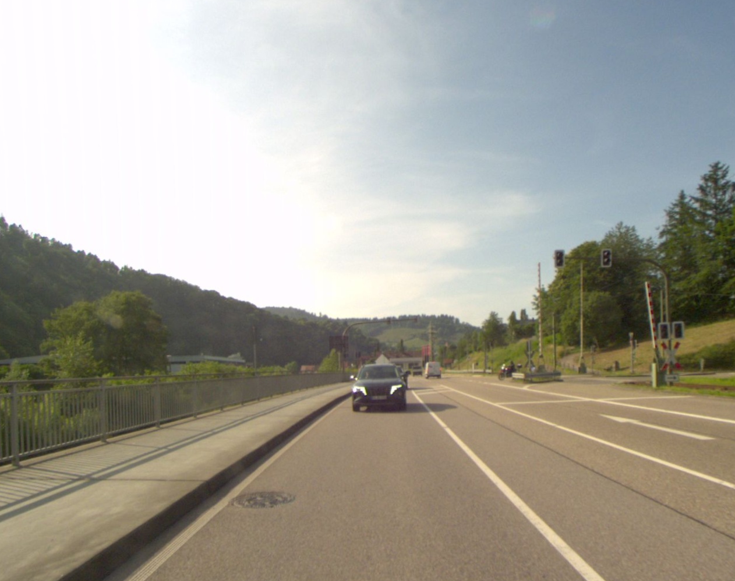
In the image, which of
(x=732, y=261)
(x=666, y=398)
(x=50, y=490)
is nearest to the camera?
(x=50, y=490)

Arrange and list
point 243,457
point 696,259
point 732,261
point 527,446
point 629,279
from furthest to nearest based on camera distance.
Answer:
1. point 629,279
2. point 696,259
3. point 732,261
4. point 527,446
5. point 243,457

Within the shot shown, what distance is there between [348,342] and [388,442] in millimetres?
47823

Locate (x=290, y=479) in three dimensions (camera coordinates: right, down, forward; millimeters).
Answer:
(-1174, 2849, 7674)

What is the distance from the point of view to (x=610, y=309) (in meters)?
74.4

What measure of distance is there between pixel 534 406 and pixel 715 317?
63579 mm

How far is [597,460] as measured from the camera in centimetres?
851

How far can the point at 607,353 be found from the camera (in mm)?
70769

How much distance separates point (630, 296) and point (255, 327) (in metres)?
68.9

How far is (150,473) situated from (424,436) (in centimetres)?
667

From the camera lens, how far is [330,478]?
302 inches

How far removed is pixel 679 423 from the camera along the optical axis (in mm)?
12453

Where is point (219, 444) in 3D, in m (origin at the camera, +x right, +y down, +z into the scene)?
(-2.90, 3.01, 10.02)

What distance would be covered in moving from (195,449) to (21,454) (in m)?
2.91

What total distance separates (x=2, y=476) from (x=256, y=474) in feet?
11.4

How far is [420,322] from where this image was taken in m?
59.0

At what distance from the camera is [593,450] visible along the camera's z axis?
9454 mm

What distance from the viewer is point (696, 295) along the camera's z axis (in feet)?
226

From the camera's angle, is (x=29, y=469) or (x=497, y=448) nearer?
(x=29, y=469)

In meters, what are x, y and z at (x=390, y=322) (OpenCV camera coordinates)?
(2.46, 3.71, 58.76)

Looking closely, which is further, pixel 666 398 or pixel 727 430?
pixel 666 398

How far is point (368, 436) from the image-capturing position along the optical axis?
39.7 ft

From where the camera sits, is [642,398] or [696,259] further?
[696,259]
